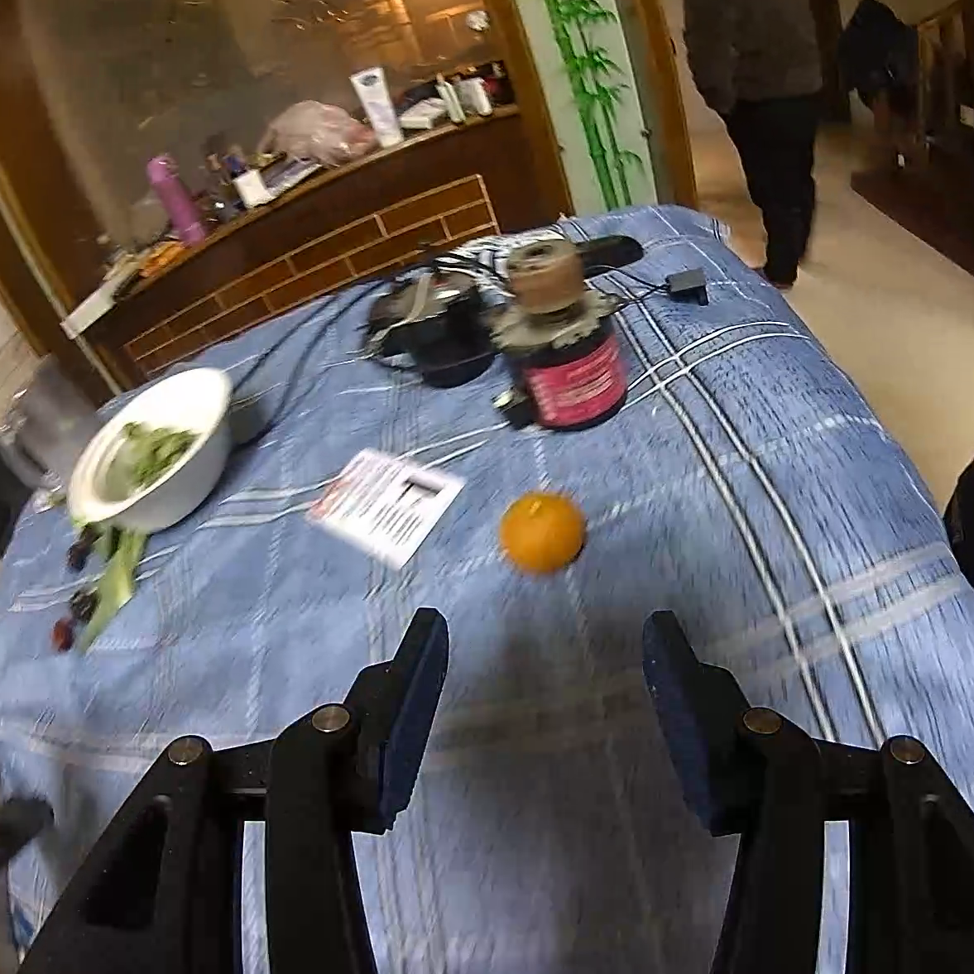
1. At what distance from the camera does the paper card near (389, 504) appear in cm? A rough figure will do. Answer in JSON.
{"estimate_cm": 26}
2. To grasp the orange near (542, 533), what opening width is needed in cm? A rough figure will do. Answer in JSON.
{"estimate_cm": 4}
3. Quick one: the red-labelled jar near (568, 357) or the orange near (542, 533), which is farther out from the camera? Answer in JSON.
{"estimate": "red-labelled jar"}
